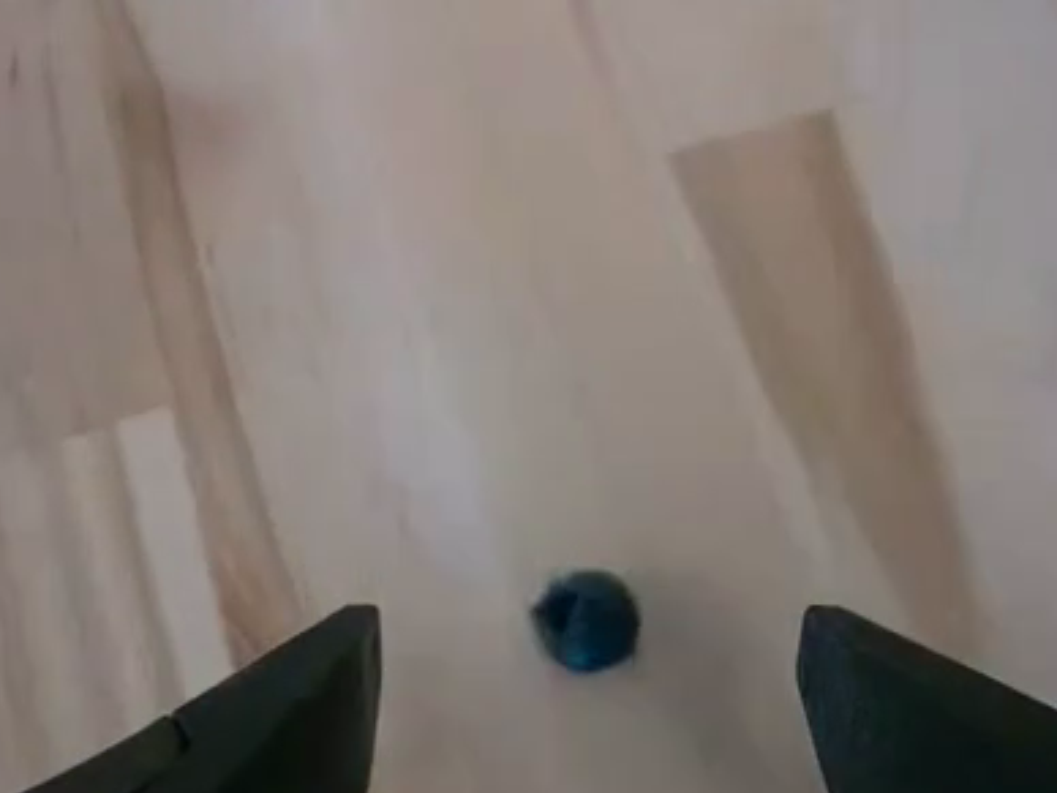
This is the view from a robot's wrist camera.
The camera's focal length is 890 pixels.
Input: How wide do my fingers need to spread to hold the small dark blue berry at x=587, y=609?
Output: 1.6 cm
